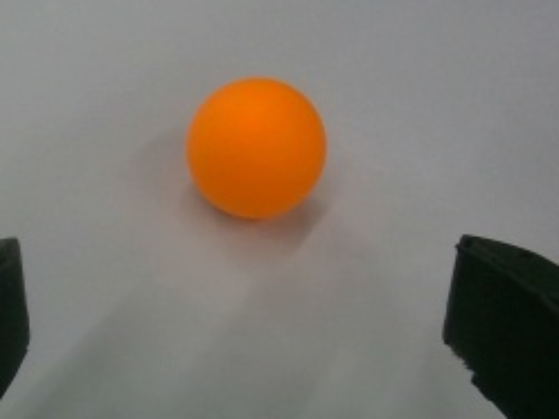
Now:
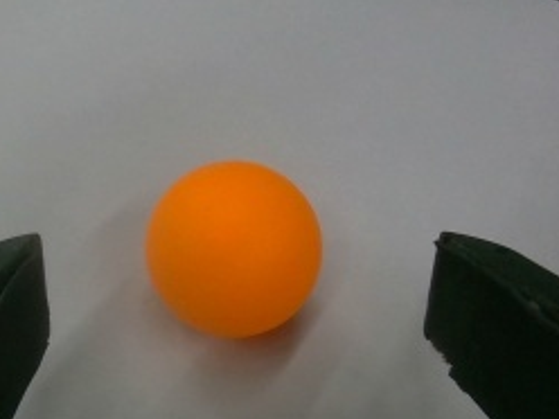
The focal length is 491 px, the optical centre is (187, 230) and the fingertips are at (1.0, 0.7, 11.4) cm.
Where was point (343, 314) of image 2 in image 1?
[344, 212]
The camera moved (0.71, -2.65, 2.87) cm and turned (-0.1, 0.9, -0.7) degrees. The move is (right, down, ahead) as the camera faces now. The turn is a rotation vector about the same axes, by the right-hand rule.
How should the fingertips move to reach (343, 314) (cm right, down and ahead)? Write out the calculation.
Same point in image 1: (344, 212)
Lens distortion: small
Without the rotation = (344, 212) rotated by (0.1, -0.9, 0.7) degrees = (336, 213)
Shift in y = 213 - 314 = -101 px
Pixels from centre = 213 - 230 = -17 px
Depth = (focal length * move down - pixels from centre * move ahead) / shift = (491 * (-2.65) - (-17) * 2.87) / (-101) = (-1301.15 - (-48.79)) / (-101) = -1252.36 / (-101) = 12.4 cm
Right of the camera = (x - centre x) * depth / focal length = (343 - 187) * 12.4 / 491 = 3.9 cm
Down from the camera = (y - centre y) * depth / focal length = (314 - 230) * 12.4 / 491 = 2.1 cm
From the fingertips = (right, down, depth) - fingertips = (3.9, 2.1, 12.4) - (1.0, 0.7, 11.4) = (2.9, 1.4, 1.0) cm
If I closed now, would that point be between the fingertips? maybe
